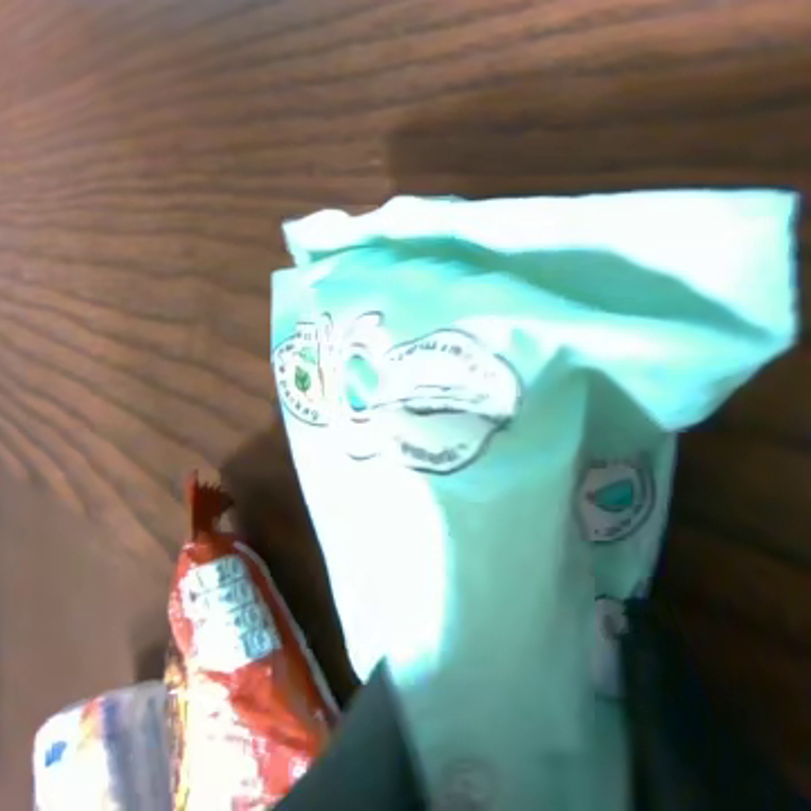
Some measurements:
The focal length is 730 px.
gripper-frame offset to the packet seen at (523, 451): Right by 0.1 cm, up by 3.7 cm, back by 1.0 cm.
